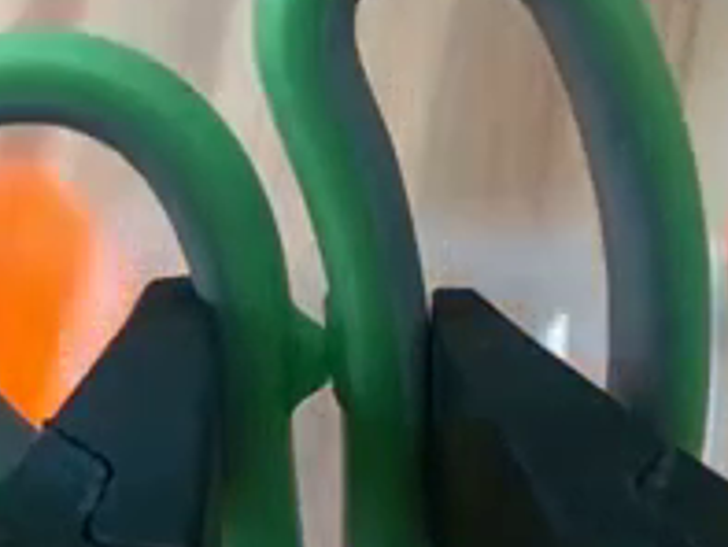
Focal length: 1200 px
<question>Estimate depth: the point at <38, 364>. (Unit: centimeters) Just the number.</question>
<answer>30.2</answer>
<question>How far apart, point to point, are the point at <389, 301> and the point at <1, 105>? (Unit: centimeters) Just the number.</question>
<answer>3.6</answer>
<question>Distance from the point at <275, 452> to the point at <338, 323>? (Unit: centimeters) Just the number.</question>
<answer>1.2</answer>
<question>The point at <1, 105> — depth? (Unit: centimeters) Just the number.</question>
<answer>9.5</answer>
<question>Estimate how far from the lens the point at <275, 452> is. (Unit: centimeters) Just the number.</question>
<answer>10.1</answer>
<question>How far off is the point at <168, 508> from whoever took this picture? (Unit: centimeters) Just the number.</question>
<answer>6.8</answer>
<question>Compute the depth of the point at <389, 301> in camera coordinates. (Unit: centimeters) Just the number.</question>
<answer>10.0</answer>
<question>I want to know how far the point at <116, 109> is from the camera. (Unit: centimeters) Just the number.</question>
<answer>9.5</answer>
